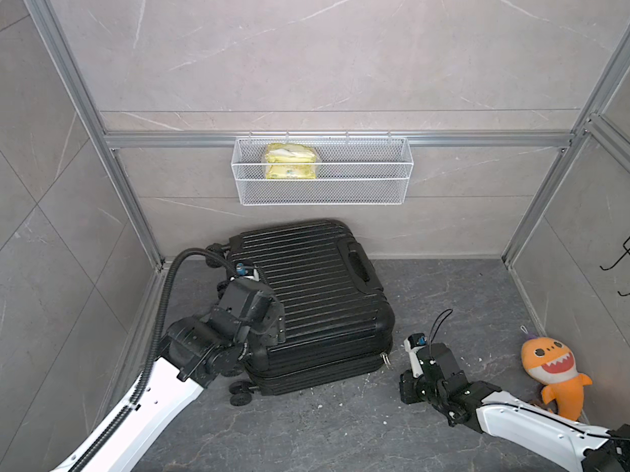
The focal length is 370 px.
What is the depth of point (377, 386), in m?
0.95
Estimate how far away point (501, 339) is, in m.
1.04
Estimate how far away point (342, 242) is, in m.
0.98
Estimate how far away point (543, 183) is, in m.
1.04
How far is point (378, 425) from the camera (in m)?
0.89
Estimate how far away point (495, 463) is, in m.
0.83
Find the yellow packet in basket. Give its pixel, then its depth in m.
(283, 161), 0.890 m
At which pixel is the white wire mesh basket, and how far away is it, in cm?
(347, 170), 91.4 cm
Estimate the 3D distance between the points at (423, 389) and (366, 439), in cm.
20.4
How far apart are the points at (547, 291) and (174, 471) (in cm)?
111.8
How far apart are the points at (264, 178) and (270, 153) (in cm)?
5.9
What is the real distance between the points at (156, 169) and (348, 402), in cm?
81.1
